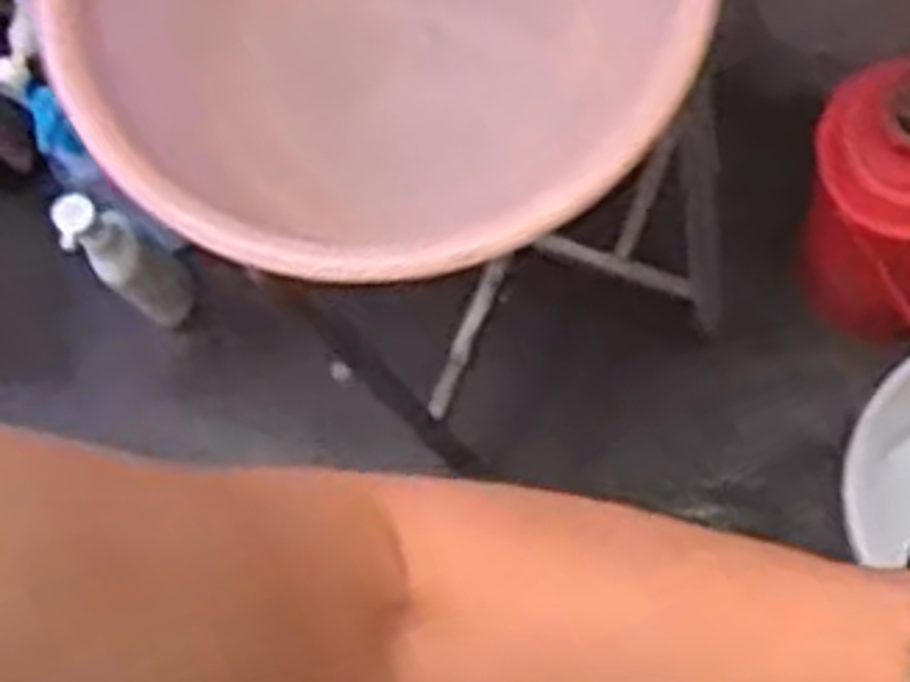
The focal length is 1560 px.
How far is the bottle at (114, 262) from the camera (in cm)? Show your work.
Edge pixels: (53, 199), (196, 314)
Physical size ≈ 16.8 cm
Size in the image = √((196 - 53)² + (314 - 199)²) = 184 px
Depth = focal length × physical size / size in the image = 1560 × 16.8 / 184 = 142.4 cm
